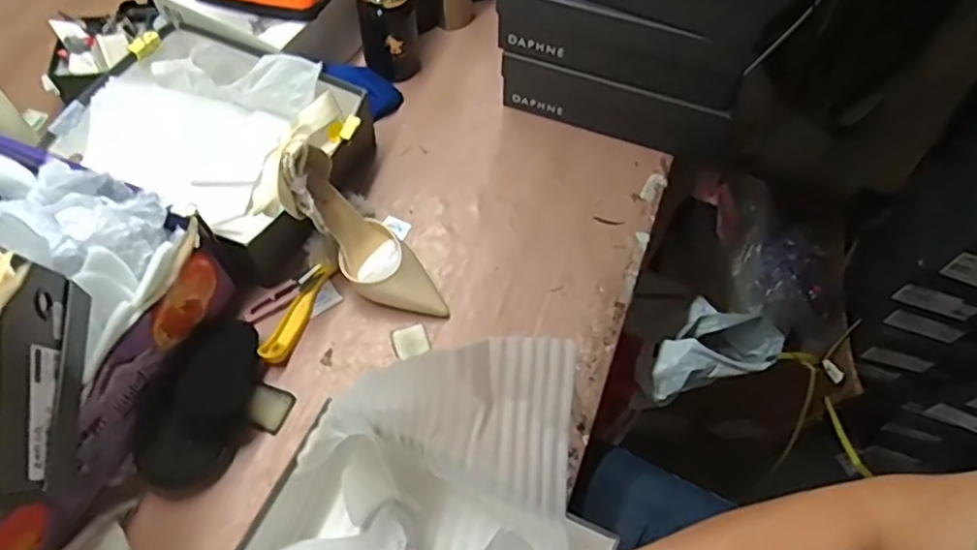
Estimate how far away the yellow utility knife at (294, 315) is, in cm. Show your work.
Edge pixels: (333, 265), (265, 364)
Real span across the view: about 13.8 cm
Apparent span = sqrt((333 - 265)^2 + (364 - 265)^2) = 120 px
Focal length: about 640 px
Distance = focal length * real span / apparent span = 640 * 13.8 / 120 = 73.6 cm
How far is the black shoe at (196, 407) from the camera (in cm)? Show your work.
Edge pixels: (229, 317), (176, 497)
Real span across the view: about 19.6 cm
Apparent span = sqrt((229 - 176)^2 + (497 - 317)^2) = 188 px
Distance = focal length * real span / apparent span = 640 * 19.6 / 188 = 66.7 cm
